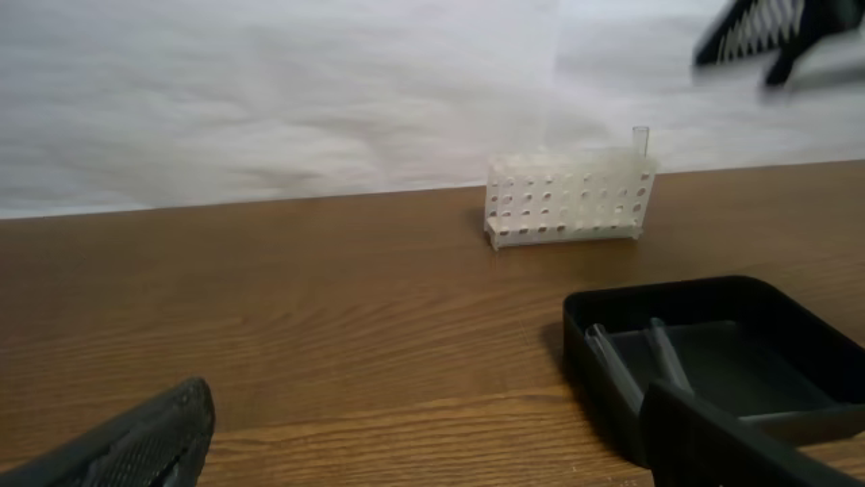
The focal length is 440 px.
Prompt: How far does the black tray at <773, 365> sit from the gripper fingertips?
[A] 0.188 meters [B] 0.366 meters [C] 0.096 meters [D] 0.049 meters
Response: B

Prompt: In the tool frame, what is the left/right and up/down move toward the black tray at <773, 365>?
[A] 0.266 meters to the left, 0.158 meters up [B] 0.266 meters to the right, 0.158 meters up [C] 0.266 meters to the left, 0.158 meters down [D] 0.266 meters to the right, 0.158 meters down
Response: D

